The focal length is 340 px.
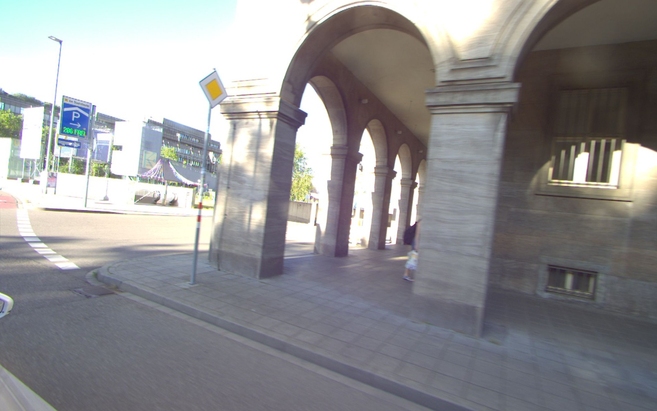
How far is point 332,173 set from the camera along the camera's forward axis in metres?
9.76

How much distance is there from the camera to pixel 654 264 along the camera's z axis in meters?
6.11

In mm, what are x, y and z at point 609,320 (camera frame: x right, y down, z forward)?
(4772, 1737, 5773)

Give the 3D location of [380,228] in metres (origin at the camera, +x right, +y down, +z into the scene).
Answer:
(1.92, 0.51, 12.80)

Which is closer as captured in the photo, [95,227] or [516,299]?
[516,299]

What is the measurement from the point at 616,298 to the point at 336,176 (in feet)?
21.9

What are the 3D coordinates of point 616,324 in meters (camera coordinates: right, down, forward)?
(4.71, 1.75, 5.56)

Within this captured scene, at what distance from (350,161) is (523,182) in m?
4.50

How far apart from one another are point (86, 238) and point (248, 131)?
556 cm

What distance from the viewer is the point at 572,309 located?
6246mm

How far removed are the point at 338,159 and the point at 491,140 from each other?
5.74 m

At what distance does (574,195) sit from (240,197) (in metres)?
6.47

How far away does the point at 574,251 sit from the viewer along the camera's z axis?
666cm

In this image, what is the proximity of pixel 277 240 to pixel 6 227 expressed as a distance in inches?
301

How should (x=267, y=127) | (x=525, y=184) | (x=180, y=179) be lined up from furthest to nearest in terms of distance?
(x=180, y=179) → (x=525, y=184) → (x=267, y=127)

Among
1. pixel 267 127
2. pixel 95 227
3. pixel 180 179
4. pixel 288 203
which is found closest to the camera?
pixel 267 127

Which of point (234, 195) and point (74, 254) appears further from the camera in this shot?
point (74, 254)

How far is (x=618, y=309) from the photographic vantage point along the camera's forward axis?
6.31 meters

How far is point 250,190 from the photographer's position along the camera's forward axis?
614cm

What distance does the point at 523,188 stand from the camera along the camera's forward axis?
280 inches

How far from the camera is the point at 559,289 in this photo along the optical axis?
22.7 feet

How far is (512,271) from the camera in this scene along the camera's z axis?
716cm
